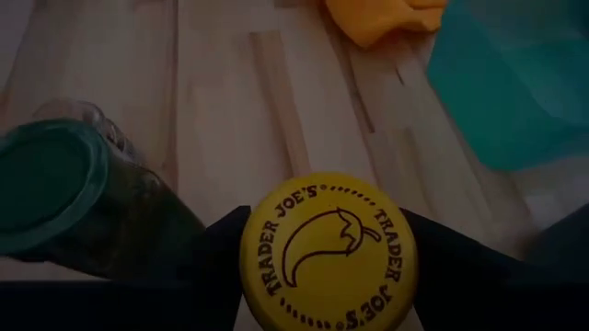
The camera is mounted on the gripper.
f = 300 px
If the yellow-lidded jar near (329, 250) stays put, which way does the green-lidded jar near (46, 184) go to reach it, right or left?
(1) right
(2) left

1

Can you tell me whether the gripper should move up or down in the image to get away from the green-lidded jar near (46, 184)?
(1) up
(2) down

2

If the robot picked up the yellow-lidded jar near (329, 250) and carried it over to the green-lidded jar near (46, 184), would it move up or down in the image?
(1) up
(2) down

1

